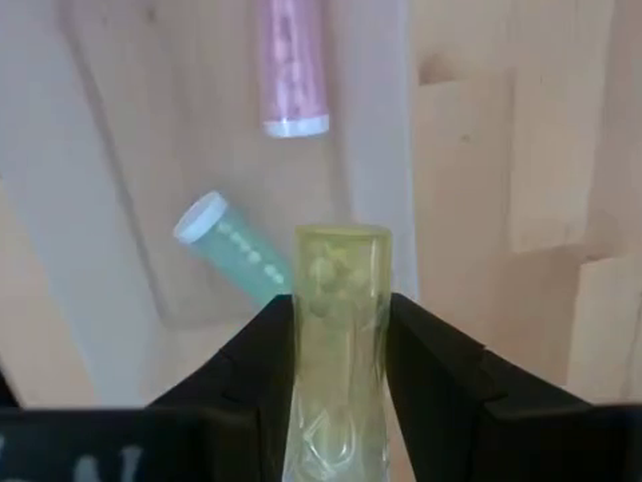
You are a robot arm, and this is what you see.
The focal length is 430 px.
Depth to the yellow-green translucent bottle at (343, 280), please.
Approximately 97 millimeters.
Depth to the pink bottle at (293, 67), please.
Approximately 186 millimeters.
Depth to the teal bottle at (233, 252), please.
Approximately 200 millimeters.
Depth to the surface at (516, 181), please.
Approximately 225 millimeters.
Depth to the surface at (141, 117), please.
Approximately 184 millimeters.
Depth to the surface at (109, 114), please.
Approximately 181 millimeters.
